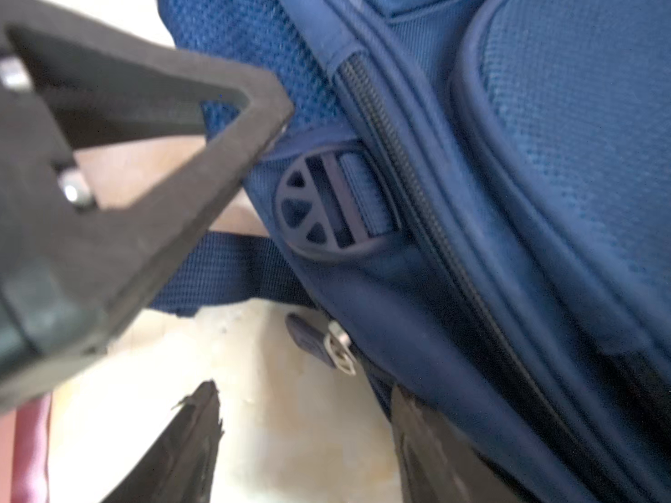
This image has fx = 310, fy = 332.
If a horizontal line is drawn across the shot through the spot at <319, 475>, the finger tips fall above it.
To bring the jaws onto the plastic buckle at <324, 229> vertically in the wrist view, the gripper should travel 0.049 m up.
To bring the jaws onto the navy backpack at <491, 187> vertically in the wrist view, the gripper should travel 0.061 m up.
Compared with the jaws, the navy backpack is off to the right.
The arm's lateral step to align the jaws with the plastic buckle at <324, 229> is 0.007 m to the right.
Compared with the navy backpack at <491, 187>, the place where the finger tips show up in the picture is lower.
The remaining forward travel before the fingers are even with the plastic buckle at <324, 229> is 0.016 m.
